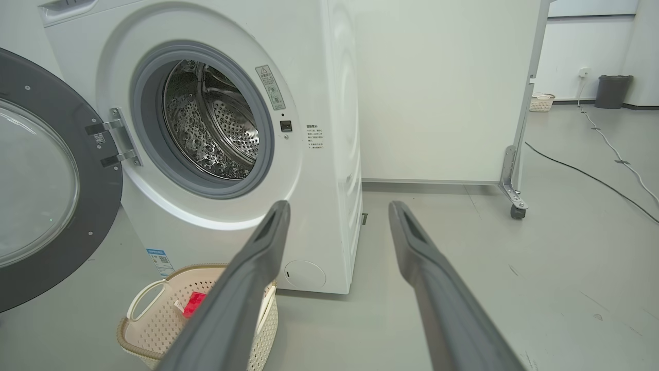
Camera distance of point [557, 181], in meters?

1.156 meters.

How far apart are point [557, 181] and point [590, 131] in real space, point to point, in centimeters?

107.7 centimeters.

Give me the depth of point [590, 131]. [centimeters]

173.3 centimeters.

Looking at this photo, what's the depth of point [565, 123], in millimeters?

1961 millimeters.

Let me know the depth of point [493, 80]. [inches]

33.8 inches.

